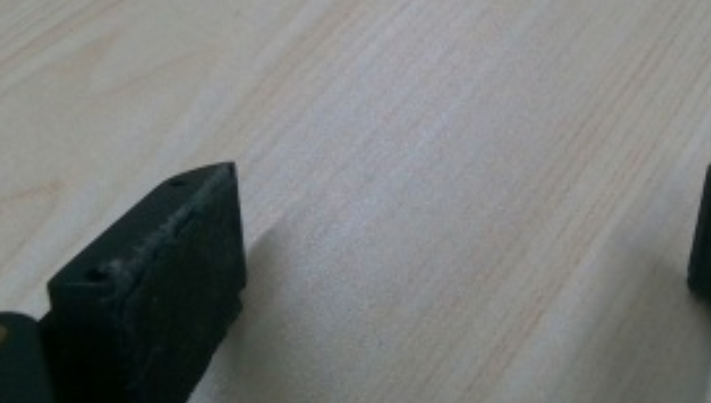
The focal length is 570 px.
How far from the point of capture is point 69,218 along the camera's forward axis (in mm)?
114

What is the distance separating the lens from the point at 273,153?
4.56 inches

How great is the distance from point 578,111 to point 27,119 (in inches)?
4.54

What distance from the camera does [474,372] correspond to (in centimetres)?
9.5

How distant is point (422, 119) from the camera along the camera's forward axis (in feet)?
0.38

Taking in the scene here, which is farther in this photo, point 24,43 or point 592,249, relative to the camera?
point 24,43

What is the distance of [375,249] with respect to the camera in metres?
0.11

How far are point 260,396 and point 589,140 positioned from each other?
0.256ft

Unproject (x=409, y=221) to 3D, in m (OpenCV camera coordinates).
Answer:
(0.010, 0.004, 0.107)

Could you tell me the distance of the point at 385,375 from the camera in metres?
0.10

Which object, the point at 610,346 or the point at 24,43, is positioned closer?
the point at 610,346

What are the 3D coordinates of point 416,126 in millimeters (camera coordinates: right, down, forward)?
(13, -15, 115)

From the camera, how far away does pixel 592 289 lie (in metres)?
0.10

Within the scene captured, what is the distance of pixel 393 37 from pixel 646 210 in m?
0.07

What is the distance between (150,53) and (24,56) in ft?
0.09

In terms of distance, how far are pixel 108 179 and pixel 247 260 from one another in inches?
1.34

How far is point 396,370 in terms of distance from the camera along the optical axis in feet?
0.32

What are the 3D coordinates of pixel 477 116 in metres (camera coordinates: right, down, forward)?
(0.025, -0.018, 0.115)

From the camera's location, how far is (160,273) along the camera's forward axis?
0.07 m

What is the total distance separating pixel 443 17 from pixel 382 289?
0.06m
